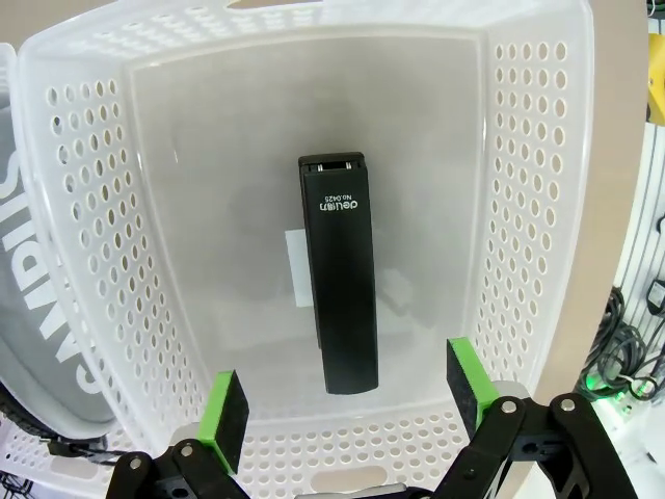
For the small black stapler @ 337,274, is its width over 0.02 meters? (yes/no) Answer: yes
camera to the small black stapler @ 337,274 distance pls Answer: 177 millimeters
